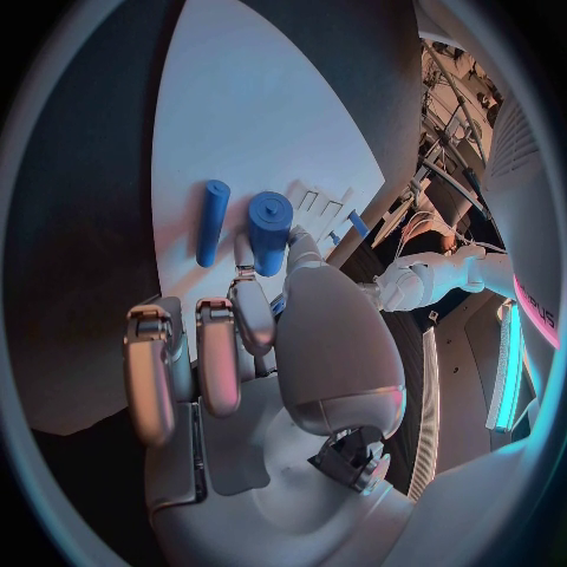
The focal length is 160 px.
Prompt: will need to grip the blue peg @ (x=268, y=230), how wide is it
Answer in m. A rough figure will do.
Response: 0.03

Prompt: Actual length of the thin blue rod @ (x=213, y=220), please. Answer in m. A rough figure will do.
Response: 0.05

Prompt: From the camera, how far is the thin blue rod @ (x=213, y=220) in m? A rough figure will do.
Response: 0.09

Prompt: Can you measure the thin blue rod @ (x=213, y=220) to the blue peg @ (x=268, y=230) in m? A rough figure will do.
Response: 0.04

